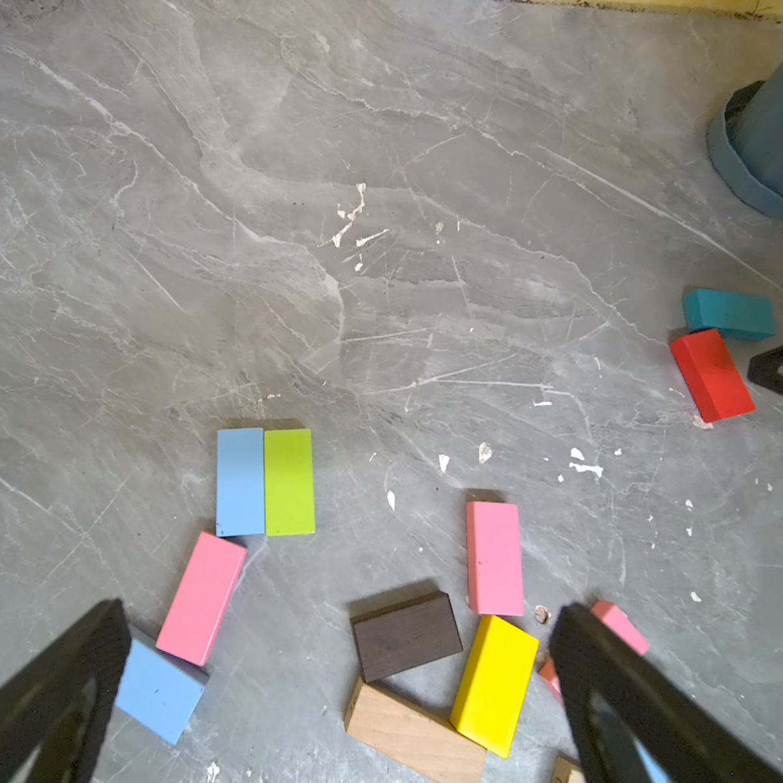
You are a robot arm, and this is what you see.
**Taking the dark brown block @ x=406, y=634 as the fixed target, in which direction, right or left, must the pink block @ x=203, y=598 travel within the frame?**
Right.

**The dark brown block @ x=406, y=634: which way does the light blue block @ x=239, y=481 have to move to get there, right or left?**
Right.

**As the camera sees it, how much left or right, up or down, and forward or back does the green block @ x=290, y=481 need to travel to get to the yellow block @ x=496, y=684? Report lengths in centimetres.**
11.9 cm to the right, 10.3 cm down, 2.3 cm back.

